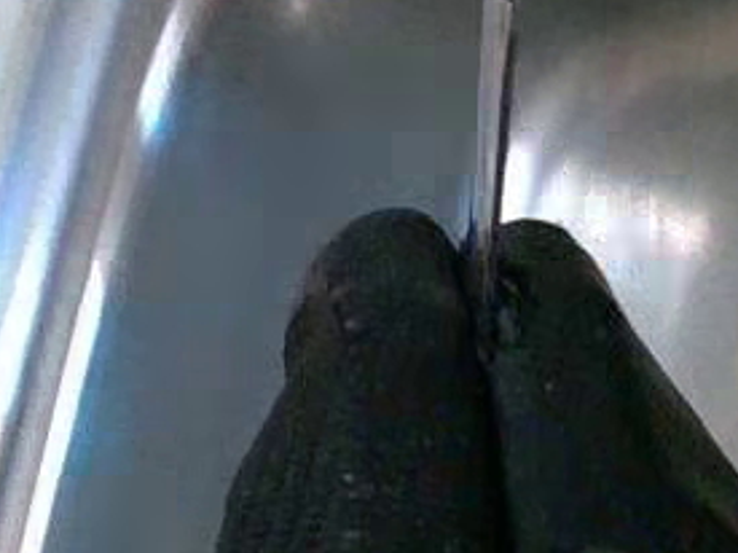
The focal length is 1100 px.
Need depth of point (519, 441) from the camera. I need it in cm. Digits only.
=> 6.8
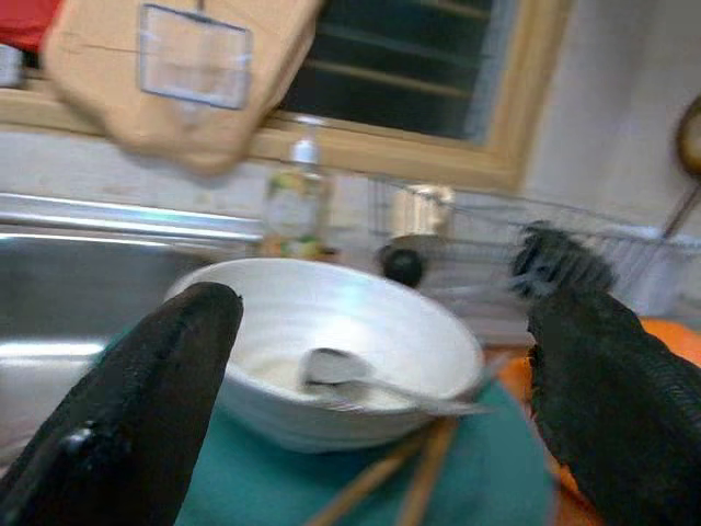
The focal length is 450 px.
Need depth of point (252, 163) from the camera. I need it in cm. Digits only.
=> 61.8
